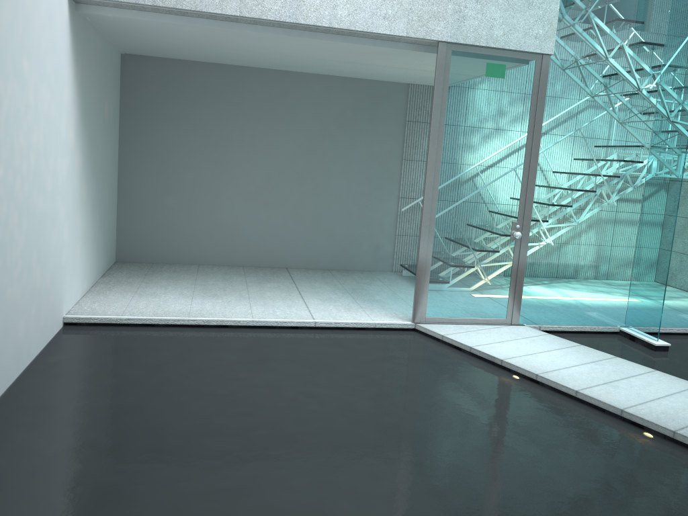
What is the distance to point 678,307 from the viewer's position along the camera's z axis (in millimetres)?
4913

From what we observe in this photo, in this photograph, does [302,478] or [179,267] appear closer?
[302,478]

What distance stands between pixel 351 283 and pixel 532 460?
127 inches

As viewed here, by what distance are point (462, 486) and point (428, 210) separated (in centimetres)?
233

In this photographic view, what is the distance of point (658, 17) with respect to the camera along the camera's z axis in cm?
450

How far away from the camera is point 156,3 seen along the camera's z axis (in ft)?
12.4

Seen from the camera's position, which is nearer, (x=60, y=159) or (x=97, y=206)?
(x=60, y=159)

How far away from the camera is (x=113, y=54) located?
5238 millimetres

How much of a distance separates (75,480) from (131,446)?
297 mm

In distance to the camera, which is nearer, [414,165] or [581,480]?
[581,480]

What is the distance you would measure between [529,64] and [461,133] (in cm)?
72

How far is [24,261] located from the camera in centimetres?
309

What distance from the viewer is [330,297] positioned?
505 centimetres

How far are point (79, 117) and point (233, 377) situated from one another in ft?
7.18

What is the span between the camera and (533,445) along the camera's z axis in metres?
2.74

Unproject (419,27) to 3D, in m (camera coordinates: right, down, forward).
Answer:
(0.52, -1.45, 4.13)

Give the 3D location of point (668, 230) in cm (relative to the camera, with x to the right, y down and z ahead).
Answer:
(241, -5, 441)

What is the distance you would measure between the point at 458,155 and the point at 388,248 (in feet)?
7.30

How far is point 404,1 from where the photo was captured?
13.4ft

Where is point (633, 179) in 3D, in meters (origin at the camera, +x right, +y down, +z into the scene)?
(2.27, -0.45, 4.66)

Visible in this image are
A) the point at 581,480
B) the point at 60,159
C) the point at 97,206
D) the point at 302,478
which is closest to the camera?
the point at 302,478

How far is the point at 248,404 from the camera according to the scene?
9.67ft

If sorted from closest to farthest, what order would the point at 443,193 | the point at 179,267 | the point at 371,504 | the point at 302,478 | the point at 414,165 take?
the point at 371,504, the point at 302,478, the point at 443,193, the point at 179,267, the point at 414,165
